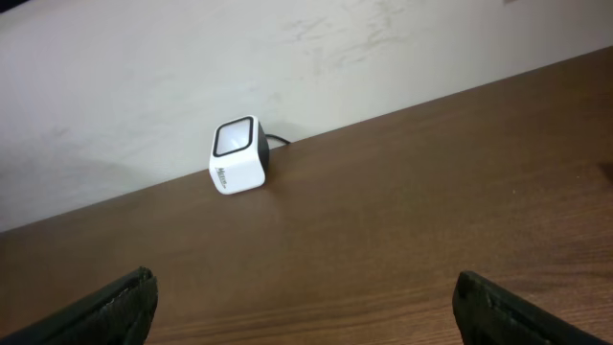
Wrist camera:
Depth estimate for pixel (442, 274), please. [centimetres]
Answer:
27.6
Less than 40cm between the lens and pixel (94, 242)?
Answer:
no
Compared to pixel (241, 21), how much farther from the lens is pixel (85, 181), in centimetres?
Answer:
16.6
Which has the larger distance to the camera, pixel (104, 211) or pixel (455, 166)?
Answer:
pixel (104, 211)
Range to pixel (534, 290), in centimetres?
Answer:
23.8
Measure how far pixel (104, 211) and pixel (442, 274) are from each other. [centimetres]
Answer:
67.2
